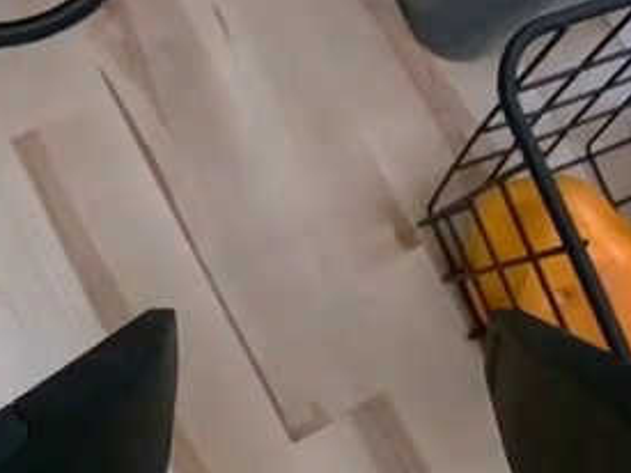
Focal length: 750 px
Q1. What distance separates the point at (x=457, y=191) from the camera?
A1. Maybe 0.328 meters.

Q2. What distance separates the point at (x=141, y=1) from the camera?
A2. Maybe 0.308 meters.

Q3. What distance separates the point at (x=593, y=177) from the camera?
A3. Maybe 0.346 meters.

Q4. What distance separates the point at (x=531, y=216) from the camera?
A4. Maybe 0.272 meters.

Q5. What distance separates the point at (x=95, y=141) from the camera?
A5. Maybe 0.292 meters.

Q6. What distance separates the point at (x=58, y=207) from the camera?
A6. Maybe 0.283 meters.

Q7. What's the z-distance of the point at (x=421, y=221) from the camera?
A7. The point at (x=421, y=221) sits about 0.321 meters away.

